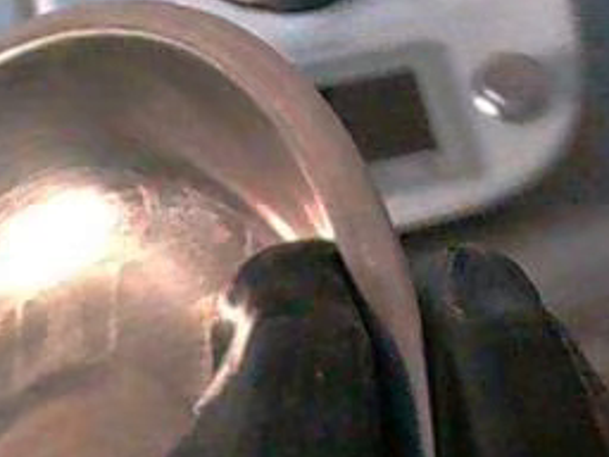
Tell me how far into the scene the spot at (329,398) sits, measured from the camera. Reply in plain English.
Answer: 3 inches.
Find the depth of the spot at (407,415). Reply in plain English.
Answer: Looks like 3 inches.
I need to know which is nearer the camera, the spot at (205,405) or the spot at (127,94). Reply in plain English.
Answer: The spot at (205,405), I think.
